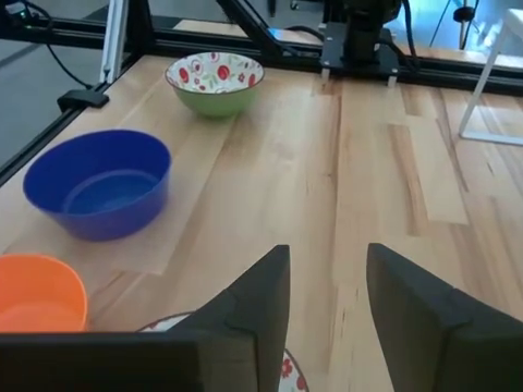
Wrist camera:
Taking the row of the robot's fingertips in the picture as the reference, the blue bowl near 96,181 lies above it.
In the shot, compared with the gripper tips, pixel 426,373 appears lower.
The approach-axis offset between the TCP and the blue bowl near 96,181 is 25 cm.
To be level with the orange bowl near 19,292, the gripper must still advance 12 cm.
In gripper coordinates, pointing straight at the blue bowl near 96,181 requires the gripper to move down.
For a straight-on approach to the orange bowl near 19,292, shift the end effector 21 cm to the left and 9 cm down.
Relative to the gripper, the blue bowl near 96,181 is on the left.
